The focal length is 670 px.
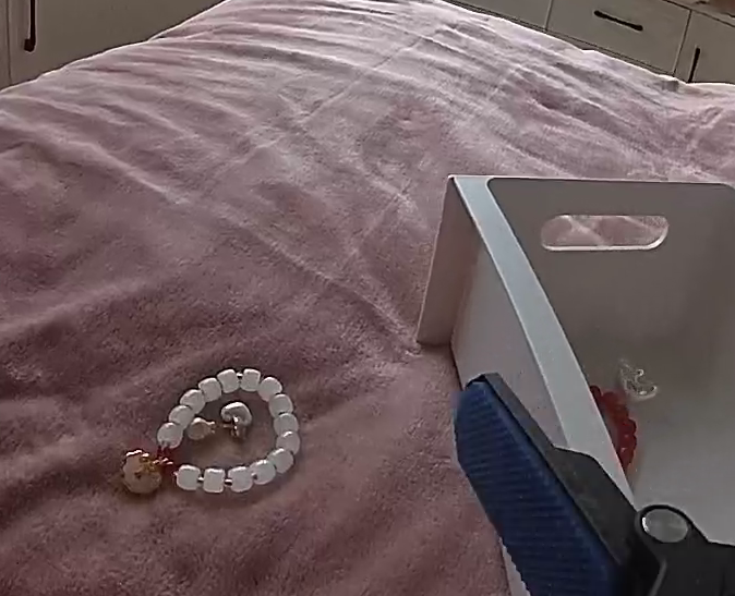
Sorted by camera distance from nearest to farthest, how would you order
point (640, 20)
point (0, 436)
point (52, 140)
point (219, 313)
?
point (0, 436) → point (219, 313) → point (52, 140) → point (640, 20)

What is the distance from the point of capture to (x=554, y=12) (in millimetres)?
1544

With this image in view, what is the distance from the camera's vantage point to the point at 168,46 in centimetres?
58.9

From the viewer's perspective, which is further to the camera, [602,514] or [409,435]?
[409,435]

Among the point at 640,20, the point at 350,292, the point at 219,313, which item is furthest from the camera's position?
the point at 640,20

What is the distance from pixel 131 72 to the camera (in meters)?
0.517

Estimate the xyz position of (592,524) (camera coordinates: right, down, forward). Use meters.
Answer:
(0.031, 0.031, 0.083)

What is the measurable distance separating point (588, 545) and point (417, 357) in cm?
26.7

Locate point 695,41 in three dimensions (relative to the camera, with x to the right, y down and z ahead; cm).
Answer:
(84.6, -56.9, 143.1)

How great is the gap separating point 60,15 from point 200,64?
2.121 ft

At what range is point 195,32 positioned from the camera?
656 mm

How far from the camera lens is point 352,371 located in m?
0.323

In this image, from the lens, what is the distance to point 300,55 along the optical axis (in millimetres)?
598

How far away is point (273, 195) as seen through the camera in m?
0.415

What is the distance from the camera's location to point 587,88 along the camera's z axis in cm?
67.1

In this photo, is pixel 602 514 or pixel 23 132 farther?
pixel 23 132

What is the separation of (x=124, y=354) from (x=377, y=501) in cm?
13.3

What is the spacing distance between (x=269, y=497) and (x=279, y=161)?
256 millimetres

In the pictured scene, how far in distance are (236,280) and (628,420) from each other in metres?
0.219

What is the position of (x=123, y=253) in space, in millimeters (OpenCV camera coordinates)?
(-130, -23, 342)

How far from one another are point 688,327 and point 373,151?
0.844ft

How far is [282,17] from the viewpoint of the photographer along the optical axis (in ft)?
2.247
